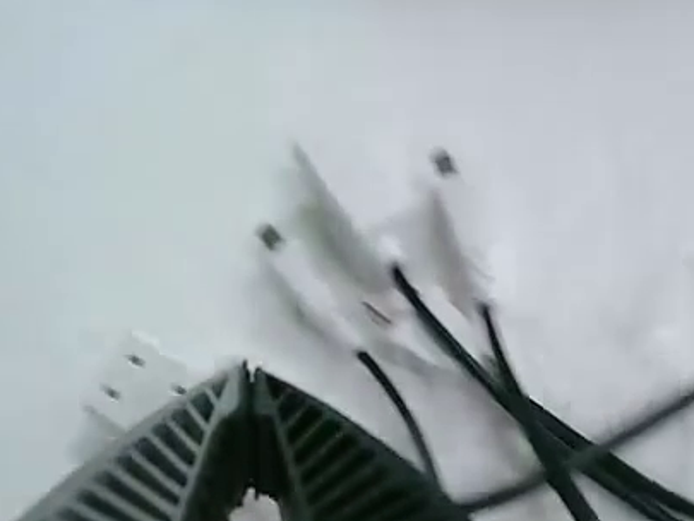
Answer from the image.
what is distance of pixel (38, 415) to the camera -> 24.7 cm
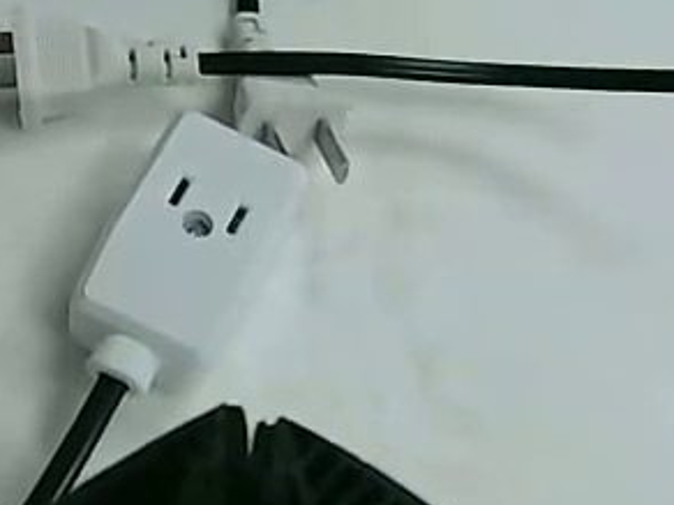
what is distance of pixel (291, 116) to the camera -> 22.0 cm
